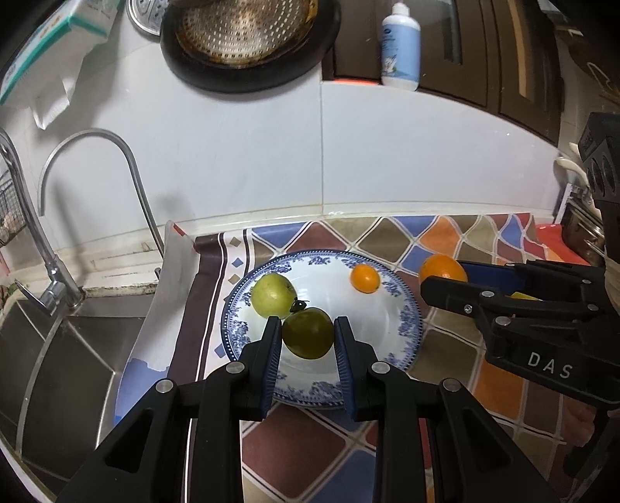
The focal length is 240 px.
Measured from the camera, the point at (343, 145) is 30.0 centimetres away.
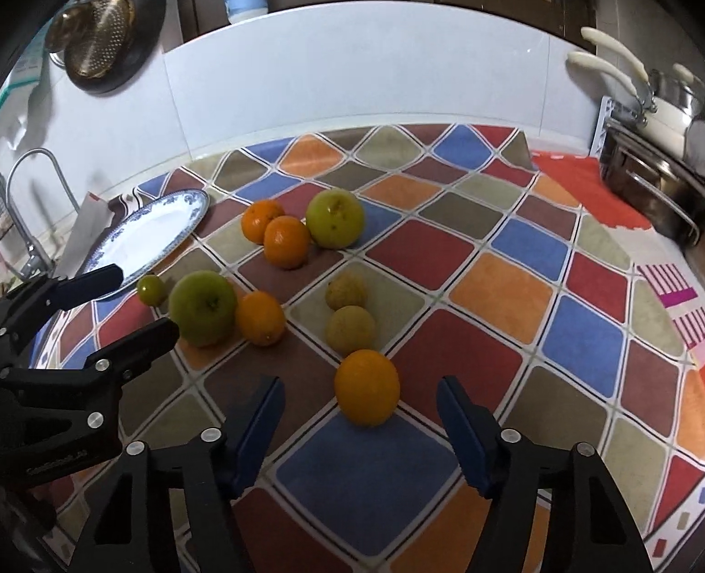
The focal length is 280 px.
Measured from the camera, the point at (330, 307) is 18.9 centimetres away.
